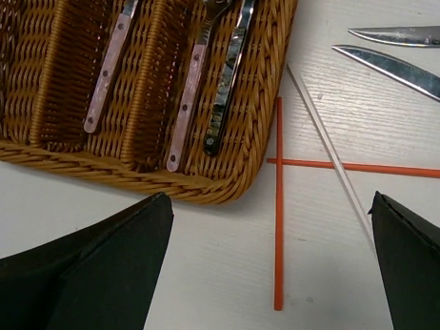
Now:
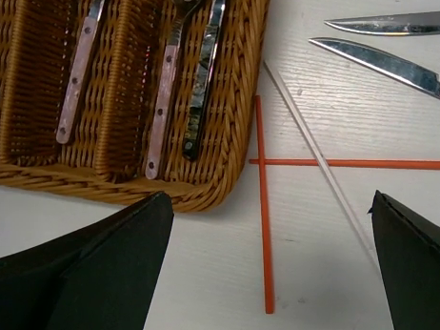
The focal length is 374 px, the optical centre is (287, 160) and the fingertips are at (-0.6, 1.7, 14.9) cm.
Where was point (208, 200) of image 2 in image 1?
[226, 194]
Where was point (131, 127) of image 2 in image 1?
[156, 120]
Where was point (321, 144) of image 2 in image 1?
[338, 148]
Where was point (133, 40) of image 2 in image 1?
[164, 37]
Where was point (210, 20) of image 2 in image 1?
[239, 22]
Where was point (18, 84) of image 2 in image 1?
[54, 73]
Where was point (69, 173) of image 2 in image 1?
[95, 160]
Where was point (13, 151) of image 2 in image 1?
[43, 136]
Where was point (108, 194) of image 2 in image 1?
[131, 182]
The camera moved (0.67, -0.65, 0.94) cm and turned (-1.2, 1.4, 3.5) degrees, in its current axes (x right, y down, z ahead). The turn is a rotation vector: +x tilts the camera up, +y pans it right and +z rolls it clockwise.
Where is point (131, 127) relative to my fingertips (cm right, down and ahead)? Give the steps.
Match in image 1: (156, 120)
Lens distortion: small
Corrected for the turn = (156, 120) rotated by (1.2, -1.4, -3.5) degrees = (143, 120)
Shift in x = 143 - 131 = 12 px
Pixels from centre = 143 - 287 = -144 px
Depth = (focal length * move right - pixels from centre * move ahead) / shift = (374 * 0.67 - (-144) * 0.94) / 12 = (250.58 - (-135.36)) / 12 = 385.94 / 12 = 32.2 cm
Right of the camera = (x - centre x) * depth / focal length = (131 - 287) * 32.2 / 374 = -13.4 cm
Down from the camera = (y - centre y) * depth / focal length = (127 - 160) * 32.2 / 374 = -2.8 cm
From the fingertips = (right, down, depth) - fingertips = (-13.4, -2.8, 32.2) - (-0.6, 1.7, 14.9) = (-12.8, -4.5, 17.3) cm
Between the fingers? no
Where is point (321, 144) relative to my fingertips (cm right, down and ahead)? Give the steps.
Match in image 1: (338, 148)
Lens distortion: small
Corrected for the turn = (338, 148) rotated by (1.2, -1.4, -3.5) degrees = (328, 137)
Shift in x = 328 - 321 = 7 px, too small to triangulate
Depth by eye ~ 32.2 cm
Right of the camera = (x - centre x) * depth / focal length = (321 - 287) * 32.2 / 374 = 2.9 cm
Down from the camera = (y - centre y) * depth / focal length = (144 - 160) * 32.2 / 374 = -1.4 cm
From the fingertips = (right, down, depth) - fingertips = (2.9, -1.4, 32.2) - (-0.6, 1.7, 14.9) = (3.5, -3.1, 17.3) cm
Between the fingers? no
